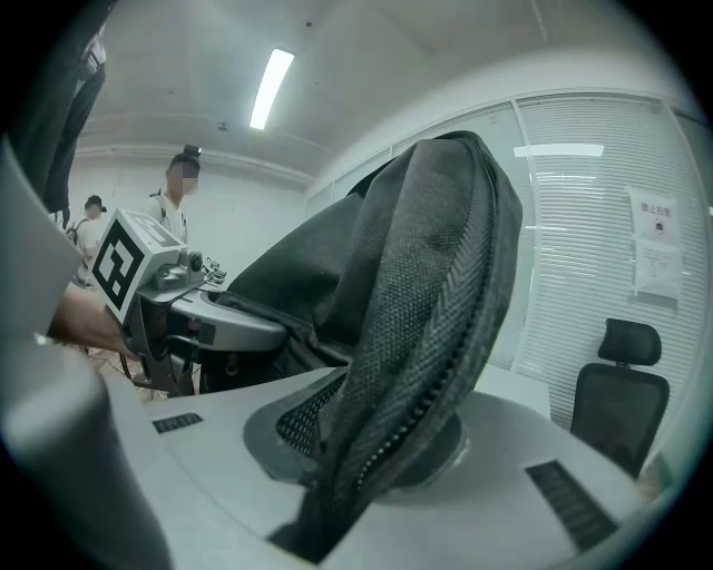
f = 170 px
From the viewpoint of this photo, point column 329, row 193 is 2266 mm away.
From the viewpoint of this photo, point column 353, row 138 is 1800 mm away.
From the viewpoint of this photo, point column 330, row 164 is 2275 mm away.
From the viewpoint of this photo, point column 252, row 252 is 2689 mm away.
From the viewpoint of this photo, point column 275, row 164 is 2564 mm away.
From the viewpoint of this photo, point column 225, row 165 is 2266 mm away.
